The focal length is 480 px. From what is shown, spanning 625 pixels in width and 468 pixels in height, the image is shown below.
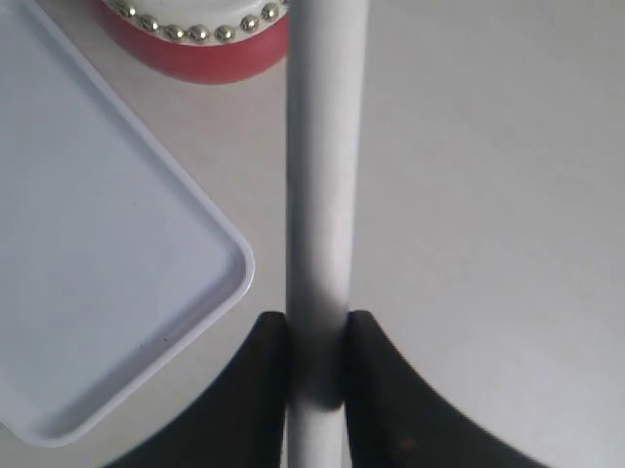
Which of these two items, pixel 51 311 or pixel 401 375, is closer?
pixel 401 375

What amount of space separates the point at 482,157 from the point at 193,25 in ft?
0.76

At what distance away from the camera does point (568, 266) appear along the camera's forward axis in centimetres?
37.8

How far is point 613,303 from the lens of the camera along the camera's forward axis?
15.15 inches

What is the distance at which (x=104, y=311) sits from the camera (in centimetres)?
32.9

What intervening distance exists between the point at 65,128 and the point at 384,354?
302mm

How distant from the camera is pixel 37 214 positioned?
1.053 feet

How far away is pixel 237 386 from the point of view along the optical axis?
0.08 m

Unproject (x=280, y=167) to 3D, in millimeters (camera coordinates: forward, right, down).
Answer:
(345, -22, -34)

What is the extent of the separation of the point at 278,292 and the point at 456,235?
14.0 centimetres

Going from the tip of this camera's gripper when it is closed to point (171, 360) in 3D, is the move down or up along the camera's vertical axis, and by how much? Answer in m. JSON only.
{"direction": "down", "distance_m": 0.067}

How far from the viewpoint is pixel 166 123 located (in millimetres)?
334

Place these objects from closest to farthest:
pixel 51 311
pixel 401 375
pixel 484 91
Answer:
pixel 401 375, pixel 51 311, pixel 484 91

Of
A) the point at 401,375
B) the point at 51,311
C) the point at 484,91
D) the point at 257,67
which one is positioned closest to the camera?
the point at 401,375

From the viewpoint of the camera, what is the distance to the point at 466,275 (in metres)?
0.37

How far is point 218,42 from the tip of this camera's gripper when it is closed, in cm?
18.0

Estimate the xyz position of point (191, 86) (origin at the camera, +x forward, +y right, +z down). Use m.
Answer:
(0.336, -0.083, -0.090)

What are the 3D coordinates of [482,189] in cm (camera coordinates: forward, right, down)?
(36.6, 13.0, -1.9)

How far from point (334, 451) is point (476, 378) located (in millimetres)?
290

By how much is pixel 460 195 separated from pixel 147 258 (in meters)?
0.23

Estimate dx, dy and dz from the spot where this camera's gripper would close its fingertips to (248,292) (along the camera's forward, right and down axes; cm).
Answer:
(22.4, -4.6, 2.2)

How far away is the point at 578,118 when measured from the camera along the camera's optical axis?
0.38 m

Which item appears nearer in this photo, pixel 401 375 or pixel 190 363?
pixel 401 375

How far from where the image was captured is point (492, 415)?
1.227 ft

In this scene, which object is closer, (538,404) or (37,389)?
(37,389)

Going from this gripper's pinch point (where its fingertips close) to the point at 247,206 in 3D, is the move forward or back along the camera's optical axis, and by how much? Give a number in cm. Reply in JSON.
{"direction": "forward", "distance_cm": 22.2}

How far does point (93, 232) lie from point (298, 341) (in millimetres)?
263
